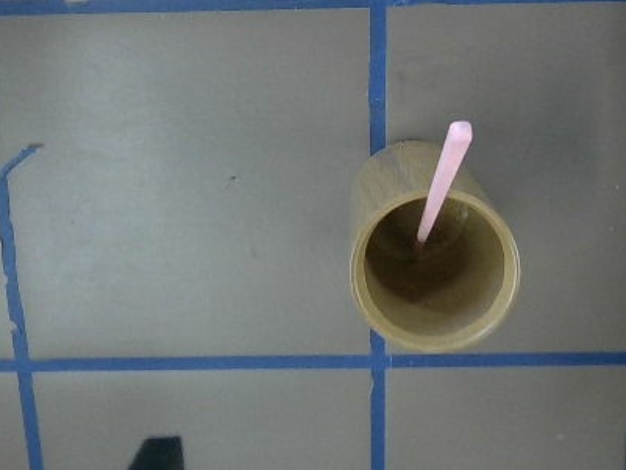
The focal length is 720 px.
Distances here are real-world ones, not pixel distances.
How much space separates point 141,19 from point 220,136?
0.283 feet

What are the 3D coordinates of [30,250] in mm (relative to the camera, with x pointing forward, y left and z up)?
(494, 188, -10)

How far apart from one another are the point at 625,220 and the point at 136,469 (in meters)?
0.406

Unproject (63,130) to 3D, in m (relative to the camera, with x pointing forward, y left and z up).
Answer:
(0.467, 0.159, 0.067)

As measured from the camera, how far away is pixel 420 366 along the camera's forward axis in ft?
1.647

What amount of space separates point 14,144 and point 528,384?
378 mm

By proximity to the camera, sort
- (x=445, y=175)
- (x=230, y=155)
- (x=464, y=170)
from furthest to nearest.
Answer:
(x=230, y=155) > (x=464, y=170) > (x=445, y=175)

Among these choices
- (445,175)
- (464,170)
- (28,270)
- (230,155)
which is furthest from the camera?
(28,270)

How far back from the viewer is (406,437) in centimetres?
52.0

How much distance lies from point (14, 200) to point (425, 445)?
32.7cm

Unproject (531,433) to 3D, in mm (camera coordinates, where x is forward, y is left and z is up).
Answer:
(513, -154, -140)

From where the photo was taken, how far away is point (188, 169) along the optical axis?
0.469 m

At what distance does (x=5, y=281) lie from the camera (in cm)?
50.2

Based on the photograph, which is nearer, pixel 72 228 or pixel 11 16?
pixel 11 16

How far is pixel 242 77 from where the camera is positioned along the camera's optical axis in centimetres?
44.9

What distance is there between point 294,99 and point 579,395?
284 mm

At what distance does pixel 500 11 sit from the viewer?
42.6 cm

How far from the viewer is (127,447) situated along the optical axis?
537mm

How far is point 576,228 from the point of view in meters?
0.465

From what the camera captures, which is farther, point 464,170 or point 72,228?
point 72,228

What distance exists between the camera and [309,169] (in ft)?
1.523

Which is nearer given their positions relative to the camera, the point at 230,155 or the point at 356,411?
the point at 230,155

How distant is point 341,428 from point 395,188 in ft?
0.757
